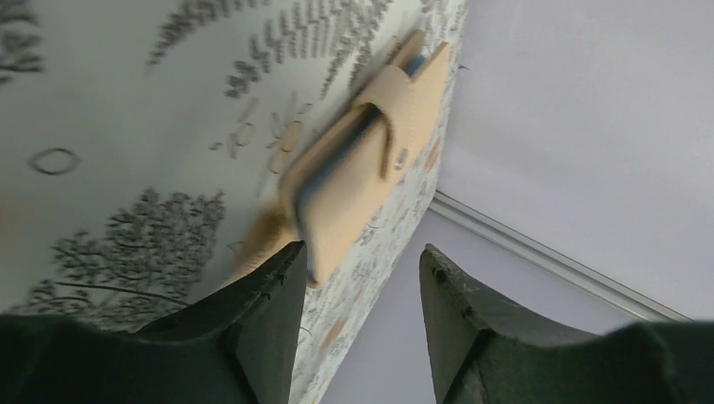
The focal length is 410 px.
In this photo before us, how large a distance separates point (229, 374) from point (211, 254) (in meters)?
0.05

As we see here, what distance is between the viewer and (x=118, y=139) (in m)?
0.07

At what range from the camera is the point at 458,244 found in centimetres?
66.1

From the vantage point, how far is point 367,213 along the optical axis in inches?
7.13

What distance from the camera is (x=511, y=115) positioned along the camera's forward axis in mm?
344

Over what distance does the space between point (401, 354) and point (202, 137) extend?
23.91 inches

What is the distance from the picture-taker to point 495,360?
0.06m

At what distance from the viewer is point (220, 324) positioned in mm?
74

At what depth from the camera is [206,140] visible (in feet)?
0.29

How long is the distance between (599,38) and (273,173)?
0.21m

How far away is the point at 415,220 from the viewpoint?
588mm

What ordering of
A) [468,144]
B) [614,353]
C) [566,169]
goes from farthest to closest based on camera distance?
[468,144] → [566,169] → [614,353]

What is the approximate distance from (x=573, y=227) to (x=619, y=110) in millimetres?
256

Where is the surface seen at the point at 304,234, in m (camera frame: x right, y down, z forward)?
(-0.018, 0.011, 0.146)

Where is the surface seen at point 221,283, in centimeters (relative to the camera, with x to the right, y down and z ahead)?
(-4.2, 2.5, 12.9)

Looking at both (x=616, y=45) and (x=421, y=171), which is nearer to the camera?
(x=616, y=45)

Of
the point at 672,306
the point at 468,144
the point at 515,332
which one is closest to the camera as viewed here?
the point at 515,332

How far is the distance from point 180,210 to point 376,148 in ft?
0.26

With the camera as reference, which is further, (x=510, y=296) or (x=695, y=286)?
(x=510, y=296)

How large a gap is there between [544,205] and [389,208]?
9.46 inches

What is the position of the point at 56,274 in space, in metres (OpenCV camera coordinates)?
(-0.051, 0.012, 0.071)

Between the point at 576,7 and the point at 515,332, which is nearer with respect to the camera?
the point at 515,332

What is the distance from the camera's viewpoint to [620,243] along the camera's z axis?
460 millimetres
